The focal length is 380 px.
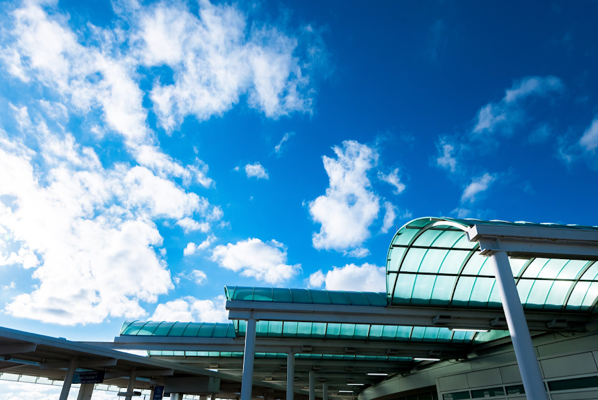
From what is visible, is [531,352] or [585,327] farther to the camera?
[585,327]

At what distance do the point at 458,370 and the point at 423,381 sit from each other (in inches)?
230

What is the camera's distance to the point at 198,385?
33141 millimetres

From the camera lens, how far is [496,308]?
897 inches

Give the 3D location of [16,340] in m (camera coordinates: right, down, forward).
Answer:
(-14.61, 7.28, 19.74)

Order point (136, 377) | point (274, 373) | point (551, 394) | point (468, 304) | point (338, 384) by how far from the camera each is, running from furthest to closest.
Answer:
point (338, 384) → point (274, 373) → point (136, 377) → point (468, 304) → point (551, 394)

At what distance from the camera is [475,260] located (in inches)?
781

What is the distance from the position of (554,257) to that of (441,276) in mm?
6952

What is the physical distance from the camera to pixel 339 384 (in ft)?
180

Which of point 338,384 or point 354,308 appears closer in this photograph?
point 354,308

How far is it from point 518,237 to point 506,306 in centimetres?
265

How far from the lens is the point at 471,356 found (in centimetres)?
3193

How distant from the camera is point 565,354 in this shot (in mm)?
18675

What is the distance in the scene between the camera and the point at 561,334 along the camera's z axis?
25205mm

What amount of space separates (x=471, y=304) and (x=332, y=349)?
437 inches

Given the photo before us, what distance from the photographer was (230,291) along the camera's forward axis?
23.5 m

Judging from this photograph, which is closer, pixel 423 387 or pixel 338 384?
pixel 423 387

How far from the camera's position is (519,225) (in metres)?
14.4

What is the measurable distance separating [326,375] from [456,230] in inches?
1354

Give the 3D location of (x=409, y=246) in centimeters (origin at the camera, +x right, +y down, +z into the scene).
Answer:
(541, 228, 1897)

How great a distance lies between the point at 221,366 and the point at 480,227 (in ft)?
109

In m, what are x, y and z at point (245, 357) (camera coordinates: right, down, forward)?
(-3.02, 8.93, 21.83)

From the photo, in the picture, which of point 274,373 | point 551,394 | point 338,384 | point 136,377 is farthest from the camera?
point 338,384
